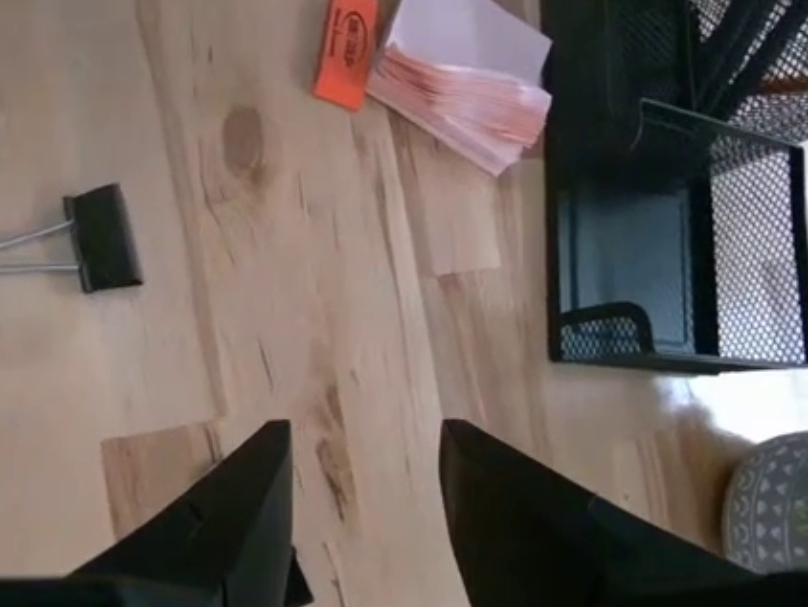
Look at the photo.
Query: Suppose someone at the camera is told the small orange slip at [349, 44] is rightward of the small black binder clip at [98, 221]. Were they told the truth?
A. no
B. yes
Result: B
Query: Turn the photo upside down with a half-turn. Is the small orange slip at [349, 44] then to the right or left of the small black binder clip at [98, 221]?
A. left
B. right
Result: A
